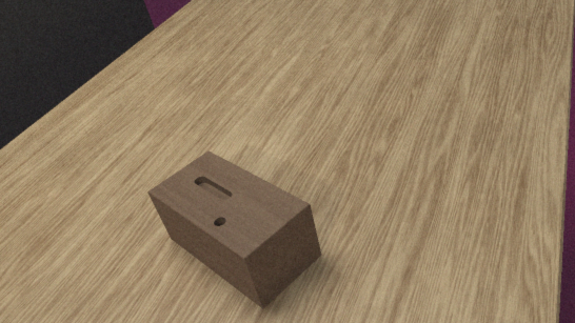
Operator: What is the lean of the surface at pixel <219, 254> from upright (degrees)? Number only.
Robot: 0
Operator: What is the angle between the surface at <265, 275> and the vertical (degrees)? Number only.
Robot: 0
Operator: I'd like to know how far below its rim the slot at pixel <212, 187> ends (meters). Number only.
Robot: 0.007
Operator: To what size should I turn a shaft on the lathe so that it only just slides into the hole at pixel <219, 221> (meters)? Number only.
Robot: 0.009
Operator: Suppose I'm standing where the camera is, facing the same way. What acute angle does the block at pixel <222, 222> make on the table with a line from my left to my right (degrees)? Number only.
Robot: 46
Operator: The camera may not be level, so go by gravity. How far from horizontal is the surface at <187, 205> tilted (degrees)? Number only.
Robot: 0
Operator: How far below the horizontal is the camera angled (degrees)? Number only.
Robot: 36
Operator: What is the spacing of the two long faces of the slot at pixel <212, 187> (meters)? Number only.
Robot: 0.010
